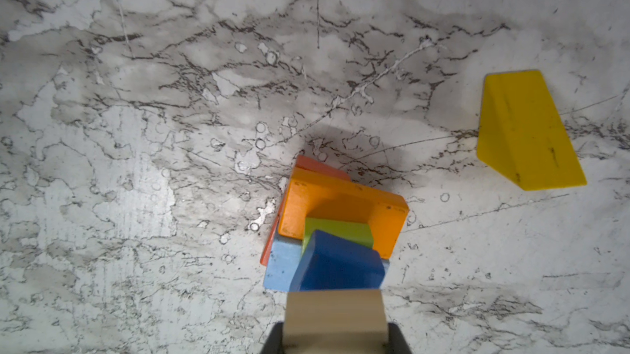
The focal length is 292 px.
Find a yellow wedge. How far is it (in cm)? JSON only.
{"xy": [528, 131], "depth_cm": 13.3}
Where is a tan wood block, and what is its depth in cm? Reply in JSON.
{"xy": [334, 343], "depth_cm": 8.3}
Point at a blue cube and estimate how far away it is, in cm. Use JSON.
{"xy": [339, 270], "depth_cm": 11.0}
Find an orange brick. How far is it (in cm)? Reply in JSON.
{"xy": [339, 205], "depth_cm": 13.5}
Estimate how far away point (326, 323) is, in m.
0.08
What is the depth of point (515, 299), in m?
0.20
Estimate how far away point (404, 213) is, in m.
0.14
